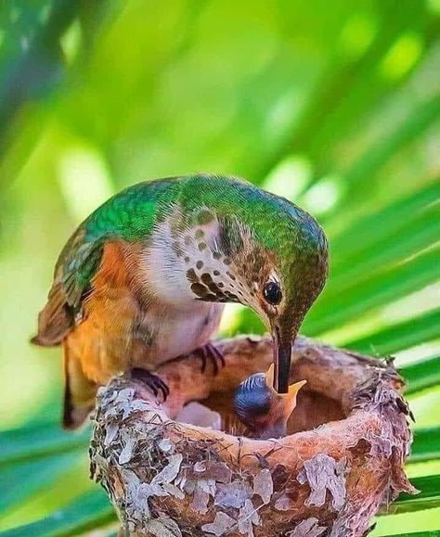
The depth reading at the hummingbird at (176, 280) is 19 centimeters.
